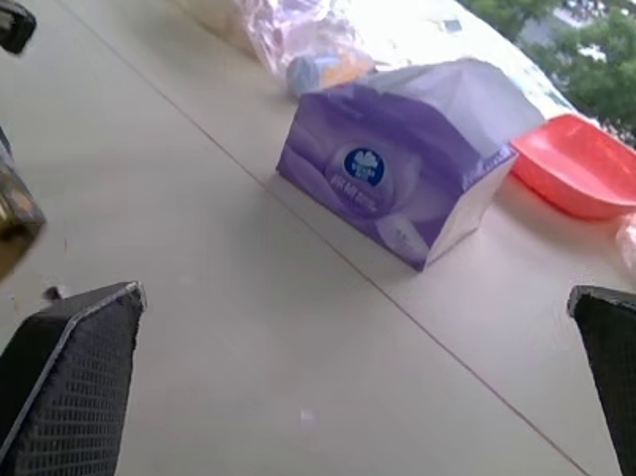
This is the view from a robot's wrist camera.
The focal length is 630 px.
The vector from the surface at (x=344, y=62) to the surface at (x=365, y=334) has a length of 0.231 m.
For the surface at (x=490, y=264) versus the surface at (x=103, y=355), the deeper object is the surface at (x=490, y=264).
For the surface at (x=344, y=62) versus the surface at (x=177, y=200), closer to the camera is the surface at (x=177, y=200).
Along the camera's viewing axis, the surface at (x=318, y=401) is 0.268 m out.
The distance from the camera to the surface at (x=365, y=334) comes out to 0.314 m.
